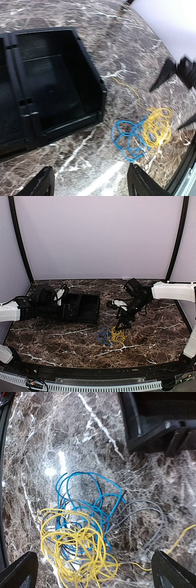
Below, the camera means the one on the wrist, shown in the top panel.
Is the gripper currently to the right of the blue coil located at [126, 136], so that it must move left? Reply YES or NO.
NO.

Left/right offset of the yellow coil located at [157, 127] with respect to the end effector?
That's 182 millimetres to the right.

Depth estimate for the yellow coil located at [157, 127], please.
Somewhere near 337 millimetres.

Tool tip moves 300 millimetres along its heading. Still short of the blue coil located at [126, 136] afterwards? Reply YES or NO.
NO.

